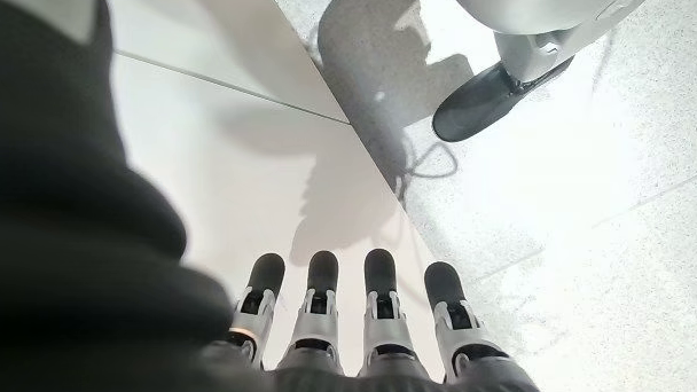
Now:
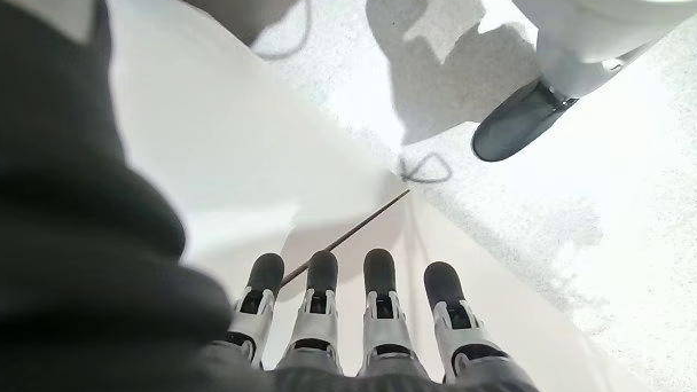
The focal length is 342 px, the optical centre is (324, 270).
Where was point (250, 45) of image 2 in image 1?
out of view
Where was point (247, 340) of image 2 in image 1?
on the gripper
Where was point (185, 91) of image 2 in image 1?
out of view
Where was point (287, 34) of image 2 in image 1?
out of view
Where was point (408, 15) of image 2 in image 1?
out of view
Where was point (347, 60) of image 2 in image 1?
out of view
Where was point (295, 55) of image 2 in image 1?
out of view
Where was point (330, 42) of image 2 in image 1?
out of view
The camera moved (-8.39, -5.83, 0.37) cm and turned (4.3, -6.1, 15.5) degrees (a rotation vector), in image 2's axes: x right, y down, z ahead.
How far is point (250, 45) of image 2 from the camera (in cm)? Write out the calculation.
Same point in image 1: out of view, so can't triangulate
Depth ~ 55.5 cm
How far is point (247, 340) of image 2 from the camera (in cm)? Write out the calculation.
Same point in image 1: it moves with the camera, so can't triangulate
Depth ~ 8.9 cm
